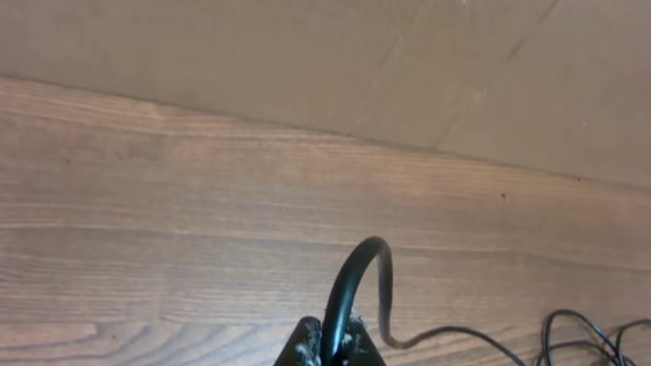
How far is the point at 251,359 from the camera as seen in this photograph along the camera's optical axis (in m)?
0.38

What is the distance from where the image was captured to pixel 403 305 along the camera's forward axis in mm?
469

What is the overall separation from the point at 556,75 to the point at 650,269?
1.236 feet

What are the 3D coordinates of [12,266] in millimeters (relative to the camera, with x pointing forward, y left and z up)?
(358, 255, -68)

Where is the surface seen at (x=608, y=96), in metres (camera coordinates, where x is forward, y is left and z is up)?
(0.582, -0.390, 0.119)

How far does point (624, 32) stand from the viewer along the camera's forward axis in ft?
1.62

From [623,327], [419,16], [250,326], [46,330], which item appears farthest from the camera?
[623,327]

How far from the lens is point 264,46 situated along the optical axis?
0.46 meters

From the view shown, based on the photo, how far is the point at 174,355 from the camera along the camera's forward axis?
36.3cm

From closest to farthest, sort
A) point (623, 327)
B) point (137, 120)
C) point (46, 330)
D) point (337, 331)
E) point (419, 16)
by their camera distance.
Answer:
point (337, 331) < point (46, 330) < point (419, 16) < point (137, 120) < point (623, 327)

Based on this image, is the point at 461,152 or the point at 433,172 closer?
the point at 433,172

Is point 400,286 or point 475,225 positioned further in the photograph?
point 475,225

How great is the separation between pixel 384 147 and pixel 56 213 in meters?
0.39

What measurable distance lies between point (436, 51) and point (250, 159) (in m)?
0.25

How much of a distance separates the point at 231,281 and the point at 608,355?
481 mm

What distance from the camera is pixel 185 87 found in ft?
1.62

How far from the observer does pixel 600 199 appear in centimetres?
72.8

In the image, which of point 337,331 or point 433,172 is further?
point 433,172

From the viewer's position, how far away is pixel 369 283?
1.543 ft

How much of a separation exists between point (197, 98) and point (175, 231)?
16.9 cm

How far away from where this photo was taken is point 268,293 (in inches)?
16.66

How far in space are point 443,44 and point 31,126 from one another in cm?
43.7

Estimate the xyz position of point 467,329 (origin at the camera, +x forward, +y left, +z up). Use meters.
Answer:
(0.481, -0.160, -0.165)
